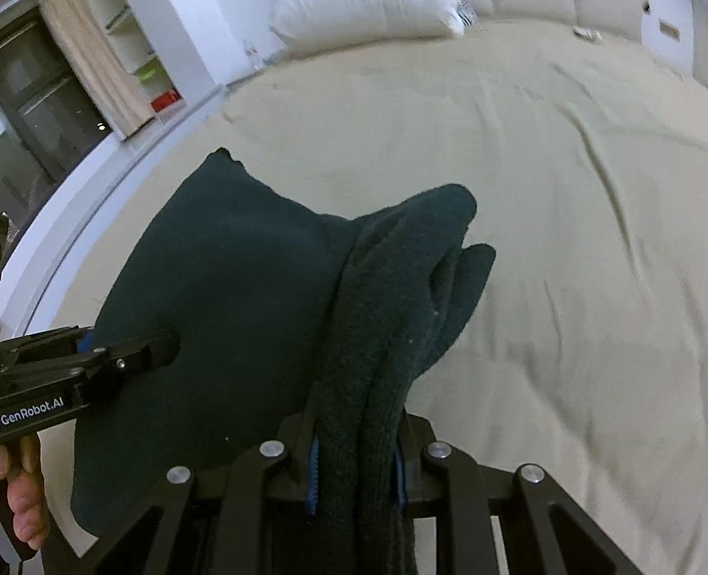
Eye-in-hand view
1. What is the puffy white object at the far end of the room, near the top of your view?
It is a white pillow lying on the bed.
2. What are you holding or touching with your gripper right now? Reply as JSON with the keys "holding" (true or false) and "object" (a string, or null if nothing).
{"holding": true, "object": "dark cloth or garment"}
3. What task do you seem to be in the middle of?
Folding or handling laundry
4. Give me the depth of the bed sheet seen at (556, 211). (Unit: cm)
The depth is 22.2 centimetres.
